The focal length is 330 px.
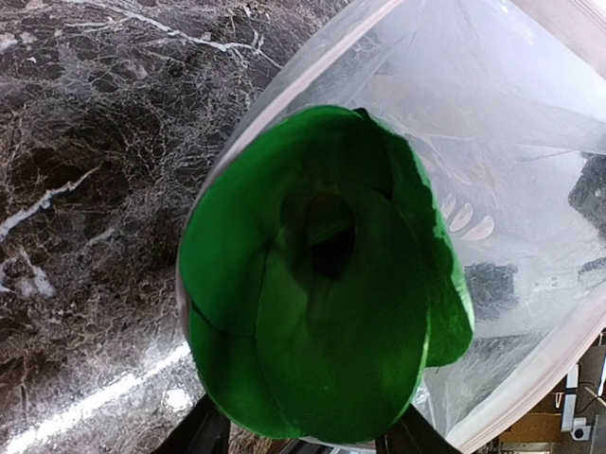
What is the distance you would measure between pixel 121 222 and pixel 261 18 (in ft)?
0.821

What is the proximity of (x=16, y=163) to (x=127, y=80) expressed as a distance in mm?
87

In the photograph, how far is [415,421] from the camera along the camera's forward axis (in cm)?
6.6

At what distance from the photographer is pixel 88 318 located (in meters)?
0.140

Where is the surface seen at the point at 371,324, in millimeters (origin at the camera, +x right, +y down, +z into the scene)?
(20, 25, 82)

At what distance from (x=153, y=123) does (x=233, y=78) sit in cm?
9.0

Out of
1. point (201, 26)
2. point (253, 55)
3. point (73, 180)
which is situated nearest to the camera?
point (73, 180)

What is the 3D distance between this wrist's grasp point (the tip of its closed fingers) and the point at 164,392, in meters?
0.115

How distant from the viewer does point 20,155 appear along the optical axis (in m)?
0.120

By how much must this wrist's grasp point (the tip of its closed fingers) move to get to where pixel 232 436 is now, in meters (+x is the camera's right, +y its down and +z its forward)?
(-0.046, 0.092, 0.101)

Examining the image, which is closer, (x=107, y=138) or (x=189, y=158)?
(x=107, y=138)

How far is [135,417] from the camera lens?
0.481ft

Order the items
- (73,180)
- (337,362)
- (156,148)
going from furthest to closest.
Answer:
(156,148) → (73,180) → (337,362)

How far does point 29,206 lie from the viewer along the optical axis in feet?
0.404

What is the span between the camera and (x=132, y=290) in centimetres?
16.2

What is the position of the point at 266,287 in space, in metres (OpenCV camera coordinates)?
(-0.009, 0.019, 0.104)

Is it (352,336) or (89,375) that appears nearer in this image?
(352,336)

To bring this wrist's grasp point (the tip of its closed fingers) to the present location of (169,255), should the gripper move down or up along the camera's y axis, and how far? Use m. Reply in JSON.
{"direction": "up", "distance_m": 0.037}

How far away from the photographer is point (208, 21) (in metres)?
0.227

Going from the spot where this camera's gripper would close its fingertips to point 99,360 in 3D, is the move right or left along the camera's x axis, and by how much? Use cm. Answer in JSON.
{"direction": "left", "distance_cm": 10.5}

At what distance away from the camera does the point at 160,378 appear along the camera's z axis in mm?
164

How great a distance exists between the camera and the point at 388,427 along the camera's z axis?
0.218ft

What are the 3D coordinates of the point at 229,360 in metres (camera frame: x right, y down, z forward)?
(-0.019, 0.039, 0.089)

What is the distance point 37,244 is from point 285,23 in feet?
1.064

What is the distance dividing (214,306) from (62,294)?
0.099 metres

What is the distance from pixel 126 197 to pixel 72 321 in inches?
2.94

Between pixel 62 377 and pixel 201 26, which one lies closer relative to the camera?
pixel 62 377
